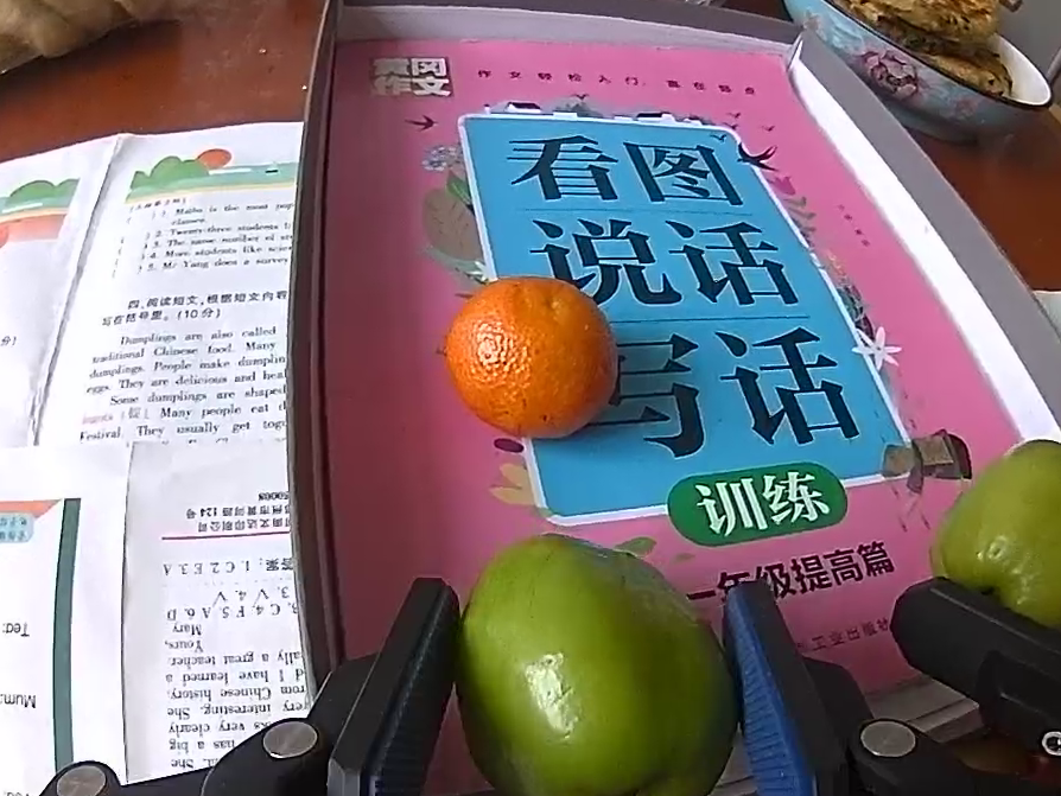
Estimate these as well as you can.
**Question:** With one ping from a sonar on the camera, would it pick up the echo off the green fruit @ x=589, y=673 before the one off the large fruit @ x=529, y=351? Return JSON.
**Answer:** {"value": "yes"}

**Question:** If the image were displayed upside down on a monitor, which of the large fruit @ x=529, y=351 or the green fruit @ x=589, y=673 would a viewer see further up the screen? Return JSON.
**Answer:** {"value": "the green fruit"}

**Question:** Is the sign of range_to(the green fruit @ x=589, y=673) minus range_to(the large fruit @ x=529, y=351) negative or positive? Return JSON.
**Answer:** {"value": "negative"}

